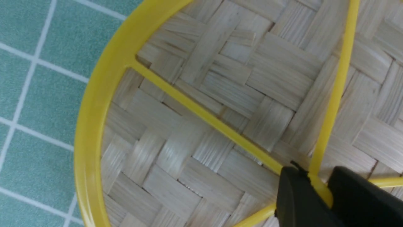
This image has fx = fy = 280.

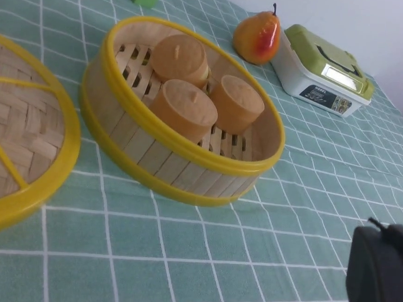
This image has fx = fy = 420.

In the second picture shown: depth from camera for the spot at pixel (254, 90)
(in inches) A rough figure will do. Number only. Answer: 20
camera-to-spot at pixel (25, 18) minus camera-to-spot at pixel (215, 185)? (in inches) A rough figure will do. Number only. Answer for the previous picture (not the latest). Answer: 1
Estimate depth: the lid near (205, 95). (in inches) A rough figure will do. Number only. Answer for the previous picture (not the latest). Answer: 5
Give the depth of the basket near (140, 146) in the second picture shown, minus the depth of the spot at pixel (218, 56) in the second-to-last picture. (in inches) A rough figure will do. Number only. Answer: 9
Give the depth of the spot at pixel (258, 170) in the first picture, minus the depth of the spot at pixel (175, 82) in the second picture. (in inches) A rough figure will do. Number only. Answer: -11
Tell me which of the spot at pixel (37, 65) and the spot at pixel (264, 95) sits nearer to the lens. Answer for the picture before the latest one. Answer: spot at pixel (264, 95)
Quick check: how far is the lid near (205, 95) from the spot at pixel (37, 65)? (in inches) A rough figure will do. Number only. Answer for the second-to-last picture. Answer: 4
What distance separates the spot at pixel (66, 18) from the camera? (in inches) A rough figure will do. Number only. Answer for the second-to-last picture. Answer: 6
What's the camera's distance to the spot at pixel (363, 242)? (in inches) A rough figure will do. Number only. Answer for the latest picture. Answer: 4
